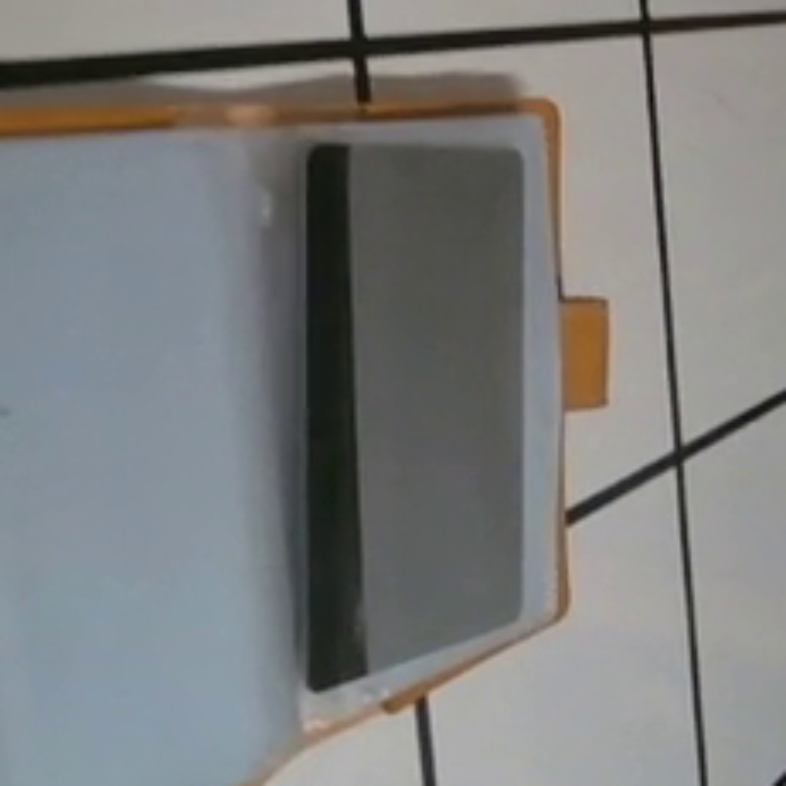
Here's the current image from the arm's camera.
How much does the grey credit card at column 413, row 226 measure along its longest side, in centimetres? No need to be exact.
8 cm end to end.
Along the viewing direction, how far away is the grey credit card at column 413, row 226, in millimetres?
222 mm.
